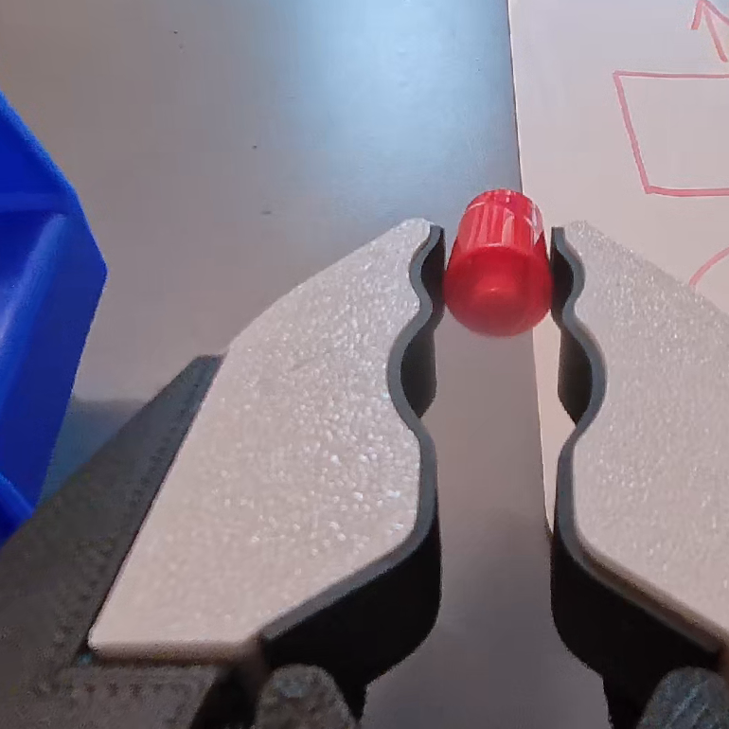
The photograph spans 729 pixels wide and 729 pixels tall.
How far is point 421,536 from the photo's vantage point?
7.4 centimetres

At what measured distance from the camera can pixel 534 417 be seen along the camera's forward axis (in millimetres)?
188

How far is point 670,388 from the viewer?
0.09m

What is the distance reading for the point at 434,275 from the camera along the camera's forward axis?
4.75 inches

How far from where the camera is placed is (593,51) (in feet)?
0.90

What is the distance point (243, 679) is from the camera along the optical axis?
69mm
